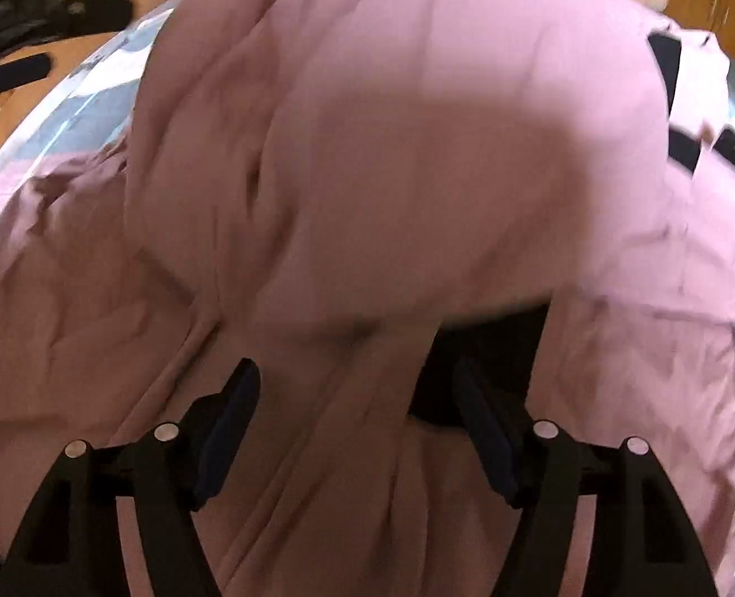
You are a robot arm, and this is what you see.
<question>Camera-to-pixel (309, 533) range?
(A) 9.6 cm (B) 5.5 cm</question>
<answer>A</answer>
<question>Which one is more in the foreground, pixel (185, 304) or pixel (309, 406)?
(A) pixel (309, 406) (B) pixel (185, 304)</question>
<answer>A</answer>
<question>Of the two, pixel (502, 423) and pixel (106, 68), which one is farther back?
(A) pixel (502, 423) (B) pixel (106, 68)</question>
<answer>B</answer>
<question>What depth does the camera see pixel (645, 359) at?
(A) 11.6 cm (B) 54.9 cm (C) 25.2 cm (D) 5.3 cm</question>
<answer>A</answer>
